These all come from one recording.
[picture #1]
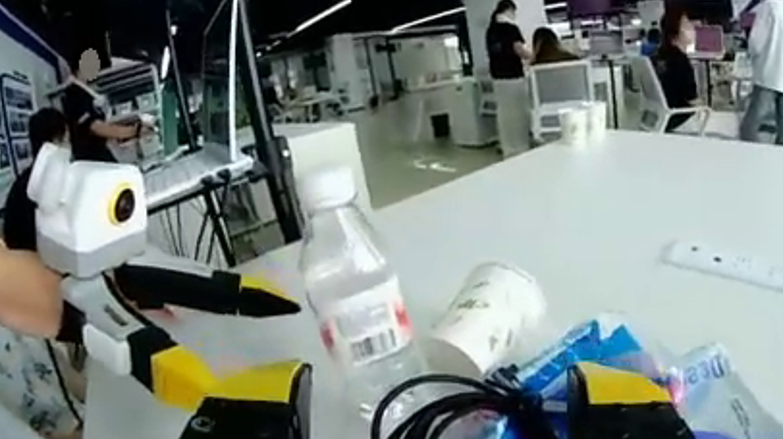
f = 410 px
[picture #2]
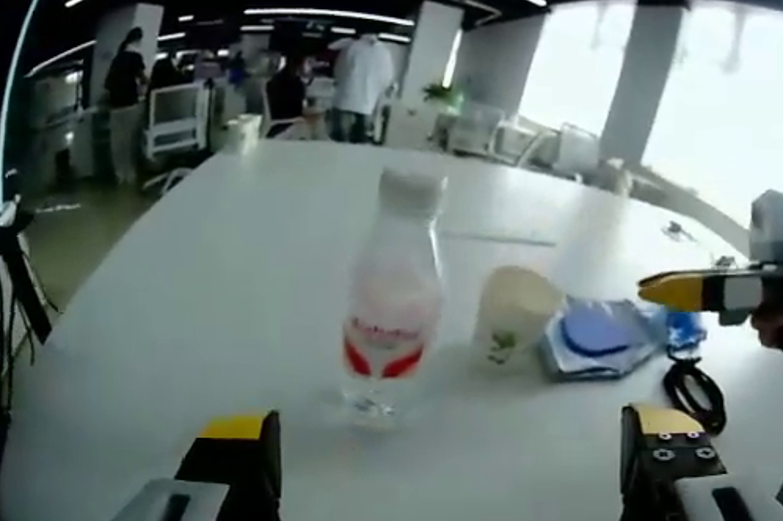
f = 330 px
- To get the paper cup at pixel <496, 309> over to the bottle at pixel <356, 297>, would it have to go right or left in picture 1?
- Left
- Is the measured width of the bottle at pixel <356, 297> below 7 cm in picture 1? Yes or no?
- Yes
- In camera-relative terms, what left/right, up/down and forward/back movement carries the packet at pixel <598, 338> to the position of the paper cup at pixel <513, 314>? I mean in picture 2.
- Left 12.7 cm; up 4.4 cm; back 9.9 cm
